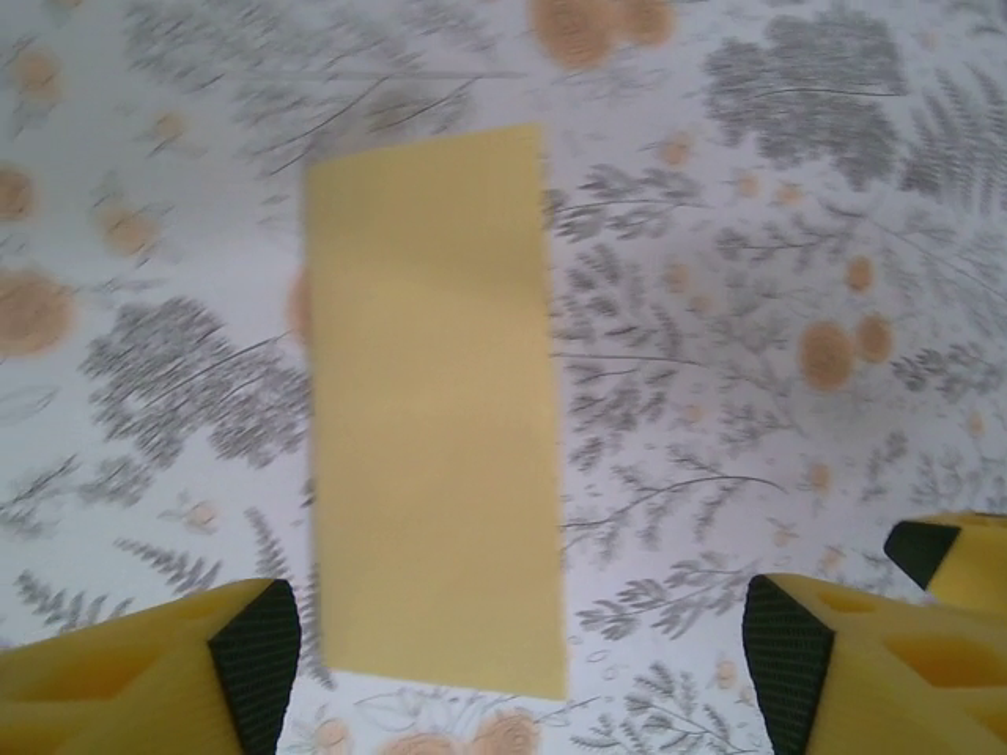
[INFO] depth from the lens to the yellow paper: 21.4 cm
